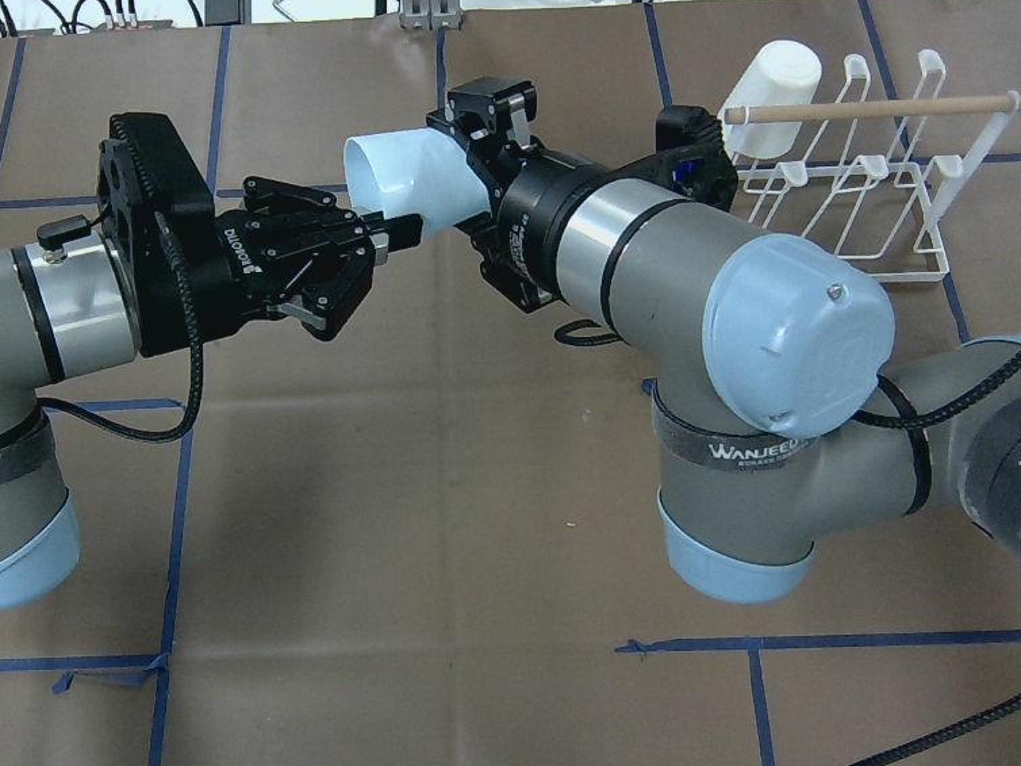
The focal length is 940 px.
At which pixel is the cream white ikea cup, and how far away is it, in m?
(783, 72), 0.817 m
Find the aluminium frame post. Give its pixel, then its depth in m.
(430, 2), 1.036 m
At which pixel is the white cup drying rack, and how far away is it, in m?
(922, 207), 0.926 m
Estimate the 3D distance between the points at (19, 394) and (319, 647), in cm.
38.2
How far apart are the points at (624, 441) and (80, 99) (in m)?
0.71
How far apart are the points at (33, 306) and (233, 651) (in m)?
0.41
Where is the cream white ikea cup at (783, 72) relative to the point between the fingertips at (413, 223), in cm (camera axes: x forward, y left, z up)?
22.3, -31.7, 17.4
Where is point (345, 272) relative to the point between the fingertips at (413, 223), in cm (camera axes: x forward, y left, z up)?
-5.4, 3.8, -3.8
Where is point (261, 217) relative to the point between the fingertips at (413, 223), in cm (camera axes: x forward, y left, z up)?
-4.0, 8.8, -0.4
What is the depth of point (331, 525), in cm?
83.7
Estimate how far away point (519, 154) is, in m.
0.53
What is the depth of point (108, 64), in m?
1.09
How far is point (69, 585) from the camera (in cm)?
83.0
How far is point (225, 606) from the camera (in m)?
0.81
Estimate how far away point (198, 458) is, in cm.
87.2
